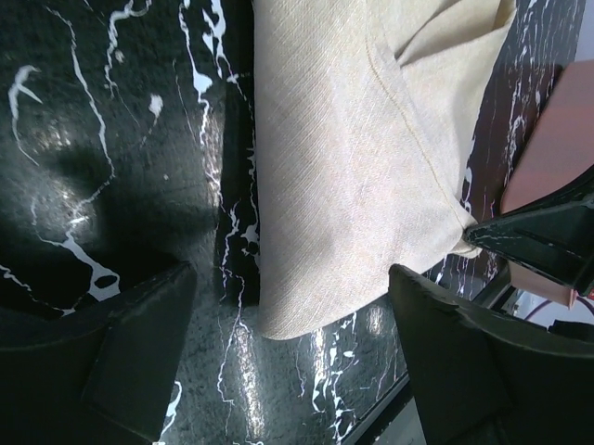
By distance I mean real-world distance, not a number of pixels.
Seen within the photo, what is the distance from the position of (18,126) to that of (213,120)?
65 millimetres

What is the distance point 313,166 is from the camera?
0.503ft

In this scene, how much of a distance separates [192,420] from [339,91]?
0.168m

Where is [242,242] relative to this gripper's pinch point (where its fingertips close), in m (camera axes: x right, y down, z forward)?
(-0.024, -0.011, 0.022)

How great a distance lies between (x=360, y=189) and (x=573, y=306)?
1.672 ft

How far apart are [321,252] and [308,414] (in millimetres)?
140

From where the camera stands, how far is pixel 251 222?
173 mm

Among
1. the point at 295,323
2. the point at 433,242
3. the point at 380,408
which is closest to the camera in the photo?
the point at 295,323

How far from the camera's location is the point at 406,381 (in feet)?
1.169

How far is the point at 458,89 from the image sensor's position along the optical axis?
0.846 ft

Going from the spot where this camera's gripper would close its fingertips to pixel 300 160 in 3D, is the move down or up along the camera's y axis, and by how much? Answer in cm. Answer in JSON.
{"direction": "up", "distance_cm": 4.7}

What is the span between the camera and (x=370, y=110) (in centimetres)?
18.4

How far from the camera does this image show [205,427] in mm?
180

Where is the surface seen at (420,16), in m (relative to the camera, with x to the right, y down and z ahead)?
(0.078, -0.134, 0.228)

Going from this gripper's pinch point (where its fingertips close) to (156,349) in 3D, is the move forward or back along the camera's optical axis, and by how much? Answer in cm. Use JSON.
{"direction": "back", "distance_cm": 4.3}

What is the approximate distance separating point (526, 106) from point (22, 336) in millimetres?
530

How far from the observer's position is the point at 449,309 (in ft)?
0.317

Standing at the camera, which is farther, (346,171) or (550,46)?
(550,46)

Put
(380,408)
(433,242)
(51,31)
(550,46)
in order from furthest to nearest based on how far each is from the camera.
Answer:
(550,46), (380,408), (433,242), (51,31)

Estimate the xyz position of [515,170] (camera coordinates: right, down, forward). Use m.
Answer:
(0.277, -0.071, 0.458)

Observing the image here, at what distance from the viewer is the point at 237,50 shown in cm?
14.7

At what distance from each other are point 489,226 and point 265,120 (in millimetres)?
214

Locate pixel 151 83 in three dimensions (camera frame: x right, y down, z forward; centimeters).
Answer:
(-5.2, -5.0, 12.6)

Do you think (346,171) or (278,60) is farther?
(346,171)

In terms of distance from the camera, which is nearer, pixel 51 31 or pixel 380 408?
pixel 51 31

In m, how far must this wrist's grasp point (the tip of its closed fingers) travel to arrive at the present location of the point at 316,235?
0.021

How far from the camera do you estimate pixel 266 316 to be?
0.164m
